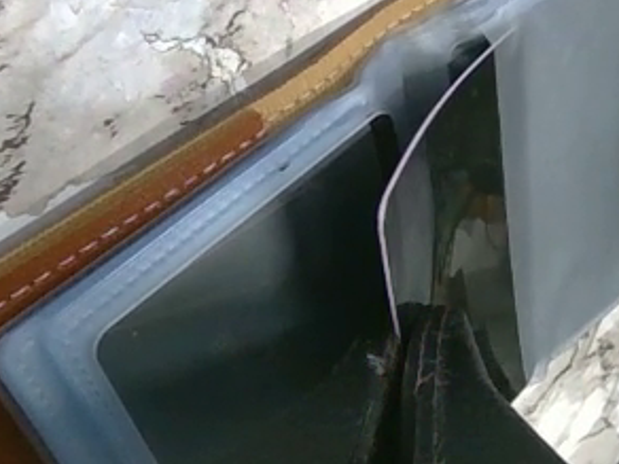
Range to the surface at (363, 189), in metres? Approximately 0.138 metres.
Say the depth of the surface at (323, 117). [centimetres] The surface at (323, 117) sits about 13.0 centimetres away.
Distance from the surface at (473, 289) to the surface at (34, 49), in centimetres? Somewhere around 9.2 centimetres.
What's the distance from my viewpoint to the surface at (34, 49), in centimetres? It's about 10.8 centimetres away.
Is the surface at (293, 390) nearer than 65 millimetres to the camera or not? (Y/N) N
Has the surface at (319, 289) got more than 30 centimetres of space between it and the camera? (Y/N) N
